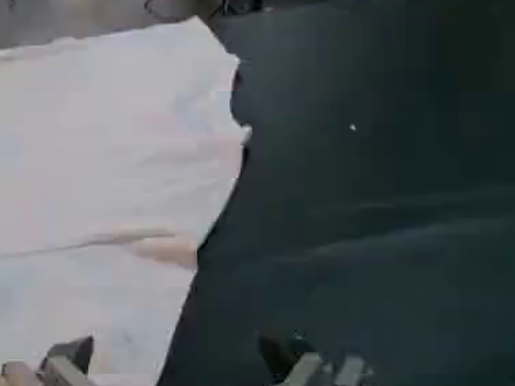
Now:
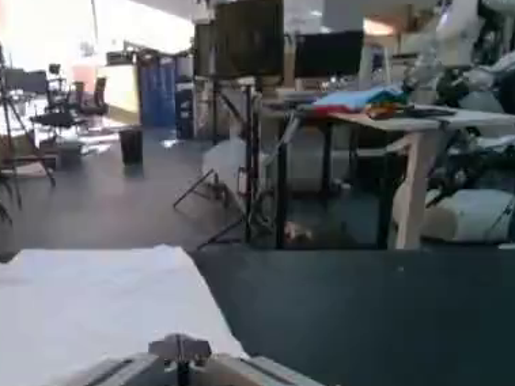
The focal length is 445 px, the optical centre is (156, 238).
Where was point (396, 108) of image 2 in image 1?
out of view
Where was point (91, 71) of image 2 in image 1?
out of view
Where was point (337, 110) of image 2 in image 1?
out of view
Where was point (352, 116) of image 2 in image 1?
out of view
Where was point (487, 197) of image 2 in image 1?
out of view
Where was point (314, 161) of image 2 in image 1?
out of view
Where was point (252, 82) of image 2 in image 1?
out of view
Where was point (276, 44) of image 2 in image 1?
out of view
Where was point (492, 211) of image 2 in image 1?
out of view
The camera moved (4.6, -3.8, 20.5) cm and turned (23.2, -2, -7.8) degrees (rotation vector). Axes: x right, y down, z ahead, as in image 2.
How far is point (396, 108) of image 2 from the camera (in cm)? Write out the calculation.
Same point in image 1: out of view, so can't triangulate
Depth by eye: about 150.1 cm
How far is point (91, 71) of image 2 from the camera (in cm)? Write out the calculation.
Same point in image 1: out of view, so can't triangulate
Depth by eye: about 566.6 cm
